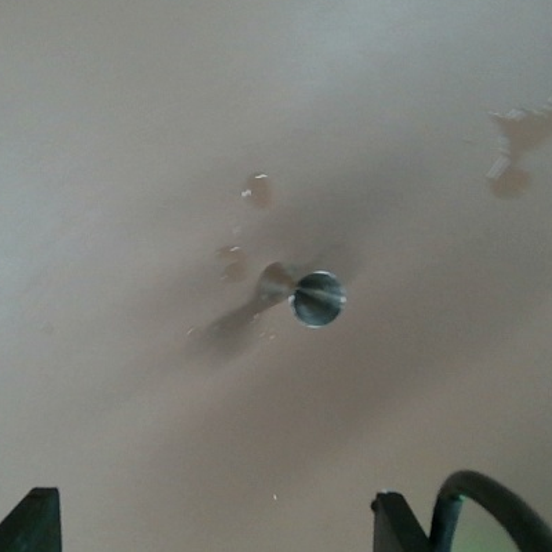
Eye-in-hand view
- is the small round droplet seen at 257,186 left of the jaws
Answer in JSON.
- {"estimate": false}
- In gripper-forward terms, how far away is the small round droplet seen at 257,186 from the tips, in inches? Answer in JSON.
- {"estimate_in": 15.4}
